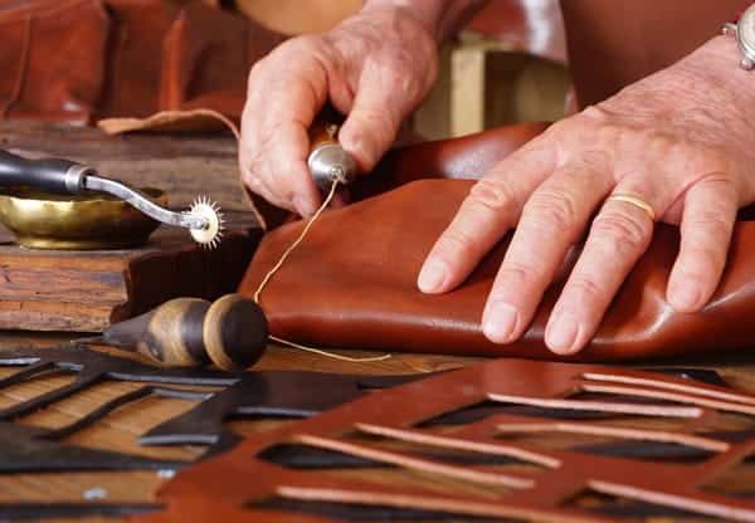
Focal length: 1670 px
distance from pixel (481, 239) to the gold ring seen at (634, 203) is roughly 0.07 metres
In this image, the depth of the gold ring seen at (634, 203) is roughly 0.75 metres.
The real-world distance between pixel (175, 253) and pixel (118, 235) is approximately 0.03 metres.
